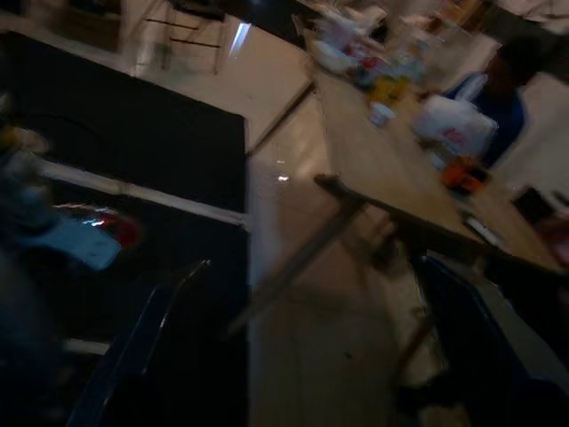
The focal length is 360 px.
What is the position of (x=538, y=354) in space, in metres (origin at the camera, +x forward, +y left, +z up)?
(0.070, -0.050, -0.028)

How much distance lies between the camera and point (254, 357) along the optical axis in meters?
1.093

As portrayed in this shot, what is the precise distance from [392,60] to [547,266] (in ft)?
2.273

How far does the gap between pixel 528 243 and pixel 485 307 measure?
3.162 feet

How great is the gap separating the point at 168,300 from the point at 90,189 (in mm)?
1191

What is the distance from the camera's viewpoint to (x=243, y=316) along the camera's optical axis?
3.295ft

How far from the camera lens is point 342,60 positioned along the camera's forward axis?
109.7 centimetres

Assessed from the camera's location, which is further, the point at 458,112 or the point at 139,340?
the point at 458,112

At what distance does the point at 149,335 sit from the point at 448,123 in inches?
41.49

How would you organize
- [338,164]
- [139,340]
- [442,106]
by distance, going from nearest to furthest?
[139,340]
[338,164]
[442,106]

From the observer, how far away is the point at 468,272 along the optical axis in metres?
0.095

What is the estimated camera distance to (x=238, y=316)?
3.404ft

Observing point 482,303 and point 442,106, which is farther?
point 442,106

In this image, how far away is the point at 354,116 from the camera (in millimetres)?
948

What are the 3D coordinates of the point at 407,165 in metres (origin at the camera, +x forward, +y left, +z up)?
(0.872, -0.298, 0.108)

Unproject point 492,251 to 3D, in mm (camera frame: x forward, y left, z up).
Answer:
(800, -465, -93)

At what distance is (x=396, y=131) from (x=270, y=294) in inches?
22.35

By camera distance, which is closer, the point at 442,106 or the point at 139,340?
the point at 139,340

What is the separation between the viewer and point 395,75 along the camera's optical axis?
3.568 feet

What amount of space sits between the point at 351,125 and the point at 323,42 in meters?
0.398

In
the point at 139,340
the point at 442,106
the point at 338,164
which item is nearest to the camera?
the point at 139,340

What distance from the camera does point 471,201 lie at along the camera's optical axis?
0.892 meters

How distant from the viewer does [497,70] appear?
3.872ft
